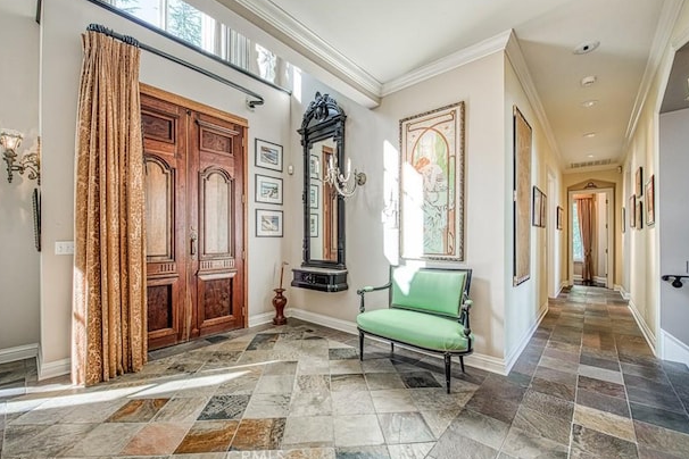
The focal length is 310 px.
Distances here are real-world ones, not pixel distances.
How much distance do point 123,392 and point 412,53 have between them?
3868 mm

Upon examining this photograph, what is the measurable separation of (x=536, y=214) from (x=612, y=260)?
4887 millimetres

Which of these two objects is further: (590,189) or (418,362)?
(590,189)

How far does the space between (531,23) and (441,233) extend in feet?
6.35

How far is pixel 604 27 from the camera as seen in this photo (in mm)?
2545

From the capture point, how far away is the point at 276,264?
4548mm

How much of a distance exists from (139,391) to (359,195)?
2825mm

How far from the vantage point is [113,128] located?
8.89 feet

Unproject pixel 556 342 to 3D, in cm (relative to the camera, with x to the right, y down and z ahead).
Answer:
(243, 130, 353)

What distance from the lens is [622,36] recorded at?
2.65 meters

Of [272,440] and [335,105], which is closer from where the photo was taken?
[272,440]

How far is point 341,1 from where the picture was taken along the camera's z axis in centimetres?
233

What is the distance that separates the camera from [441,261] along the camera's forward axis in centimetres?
312

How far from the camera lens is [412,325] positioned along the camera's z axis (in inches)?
102

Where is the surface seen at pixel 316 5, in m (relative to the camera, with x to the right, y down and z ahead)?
(-0.21, -1.74, 2.37)

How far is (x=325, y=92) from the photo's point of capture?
13.6ft

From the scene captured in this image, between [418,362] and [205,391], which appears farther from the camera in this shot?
[418,362]

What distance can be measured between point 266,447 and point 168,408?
0.89 meters

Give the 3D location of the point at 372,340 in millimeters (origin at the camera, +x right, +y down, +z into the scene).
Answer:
(324, 1280, 3572)

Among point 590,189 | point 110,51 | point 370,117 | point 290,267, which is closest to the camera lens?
point 110,51

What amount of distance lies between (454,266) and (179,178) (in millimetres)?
3125

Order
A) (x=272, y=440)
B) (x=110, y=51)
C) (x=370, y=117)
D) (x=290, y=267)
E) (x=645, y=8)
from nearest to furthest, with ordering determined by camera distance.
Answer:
1. (x=272, y=440)
2. (x=645, y=8)
3. (x=110, y=51)
4. (x=370, y=117)
5. (x=290, y=267)

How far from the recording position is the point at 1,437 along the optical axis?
190cm
